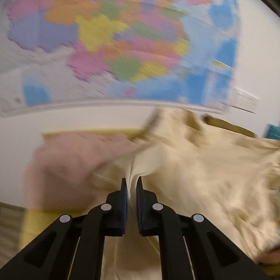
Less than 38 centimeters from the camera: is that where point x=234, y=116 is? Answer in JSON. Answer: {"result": false}
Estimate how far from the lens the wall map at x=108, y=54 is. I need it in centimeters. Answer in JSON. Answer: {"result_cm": 31.9}
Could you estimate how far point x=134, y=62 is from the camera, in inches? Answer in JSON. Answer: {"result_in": 13.6}
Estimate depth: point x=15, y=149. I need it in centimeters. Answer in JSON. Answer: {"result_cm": 37.0}
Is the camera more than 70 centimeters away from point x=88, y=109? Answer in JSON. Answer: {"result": false}
